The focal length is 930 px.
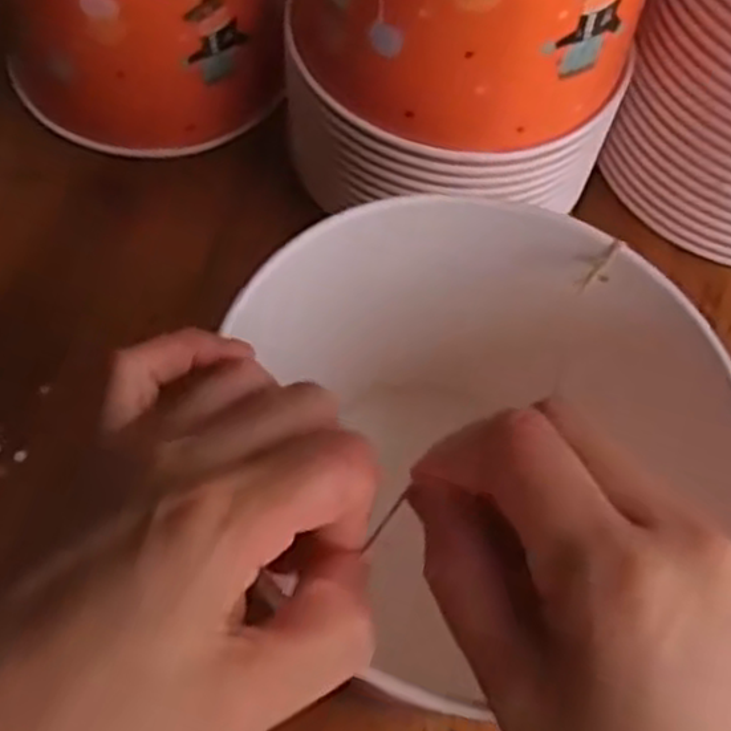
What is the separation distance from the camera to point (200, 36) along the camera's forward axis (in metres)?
0.427

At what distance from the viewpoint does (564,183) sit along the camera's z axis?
0.481 meters

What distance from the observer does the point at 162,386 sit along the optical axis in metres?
0.272

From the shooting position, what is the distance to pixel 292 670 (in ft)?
0.736

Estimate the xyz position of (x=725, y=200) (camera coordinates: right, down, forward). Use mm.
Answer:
(168, -79, 441)

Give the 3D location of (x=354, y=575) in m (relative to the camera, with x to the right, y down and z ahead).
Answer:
(-0.003, 0.053, 0.250)

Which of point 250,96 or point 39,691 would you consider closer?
point 39,691

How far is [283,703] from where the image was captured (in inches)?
8.84

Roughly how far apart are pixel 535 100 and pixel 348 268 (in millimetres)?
124

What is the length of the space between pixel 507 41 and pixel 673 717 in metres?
0.238

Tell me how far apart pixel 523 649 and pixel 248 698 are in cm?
6.5

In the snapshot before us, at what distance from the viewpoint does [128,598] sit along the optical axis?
21.3 cm

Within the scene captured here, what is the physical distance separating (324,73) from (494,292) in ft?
0.456

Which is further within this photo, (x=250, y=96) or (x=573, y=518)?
(x=250, y=96)

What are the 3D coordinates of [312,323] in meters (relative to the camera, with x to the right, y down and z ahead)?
(-0.019, -0.016, 0.317)

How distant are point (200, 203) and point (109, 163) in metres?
0.058

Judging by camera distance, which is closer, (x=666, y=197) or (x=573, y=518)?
(x=573, y=518)

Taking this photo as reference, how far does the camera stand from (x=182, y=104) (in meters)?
0.457

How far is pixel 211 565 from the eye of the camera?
0.218m

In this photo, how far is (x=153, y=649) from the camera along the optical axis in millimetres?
212

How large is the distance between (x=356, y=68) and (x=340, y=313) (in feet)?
0.399
